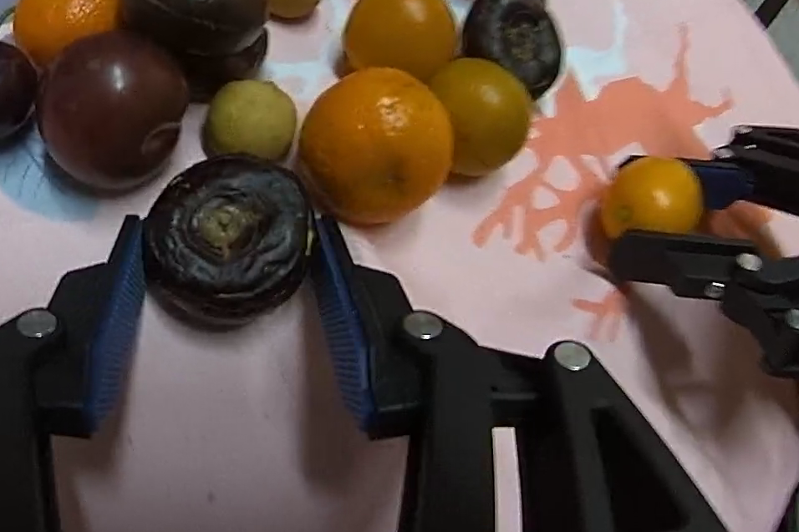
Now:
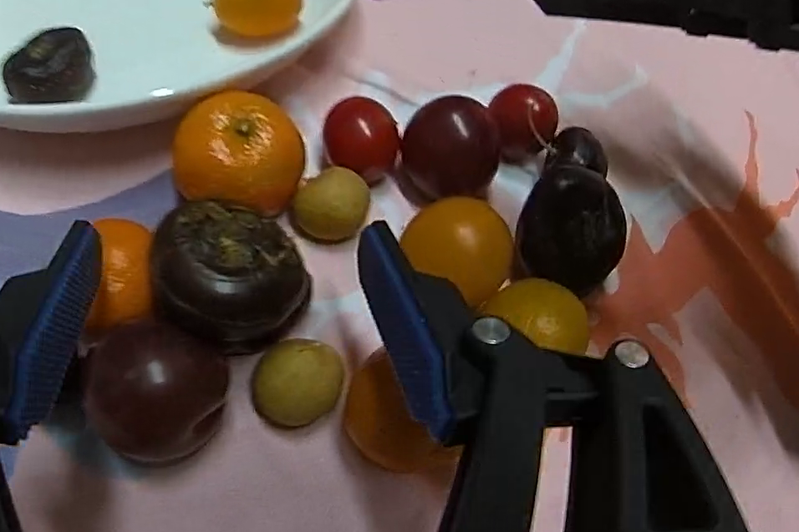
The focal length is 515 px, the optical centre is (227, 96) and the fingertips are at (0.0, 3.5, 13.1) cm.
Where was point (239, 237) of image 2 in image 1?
out of view
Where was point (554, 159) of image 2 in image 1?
out of view
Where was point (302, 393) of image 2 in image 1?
[257, 120]
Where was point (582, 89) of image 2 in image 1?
out of view
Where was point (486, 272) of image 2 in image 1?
[431, 50]
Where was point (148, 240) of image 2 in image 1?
out of view
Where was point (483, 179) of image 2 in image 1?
out of view
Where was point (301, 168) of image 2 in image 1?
out of view
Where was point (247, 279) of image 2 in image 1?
out of view
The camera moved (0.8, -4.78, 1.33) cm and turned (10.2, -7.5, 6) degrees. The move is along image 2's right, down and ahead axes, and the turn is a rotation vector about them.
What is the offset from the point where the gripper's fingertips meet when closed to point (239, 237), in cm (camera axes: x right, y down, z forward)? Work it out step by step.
In image 1: out of view, so can't triangulate
Depth ≈ 12.3 cm
Right of the camera = (x - centre x) · depth / focal length = (239 - 227) · 12.3 / 515 = 0.3 cm
Down from the camera = (y - centre y) · depth / focal length = (237 - 96) · 12.3 / 515 = 3.4 cm
Offset = (right, down, depth) - fingertips = (0.3, 3.4, 12.3) - (0.0, 3.5, 13.1) = (0.3, -0.1, -0.8) cm
Between the fingers? yes
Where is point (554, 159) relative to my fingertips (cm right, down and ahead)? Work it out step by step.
In image 1: out of view, so can't triangulate
Depth ≈ 16.2 cm
Right of the camera ≈ 12.1 cm
Down from the camera ≈ 2.3 cm
Offset = (right, down, depth) - fingertips = (12.1, 2.3, 16.2) - (0.0, 3.5, 13.1) = (12.1, -1.2, 3.1) cm
Between the fingers? no
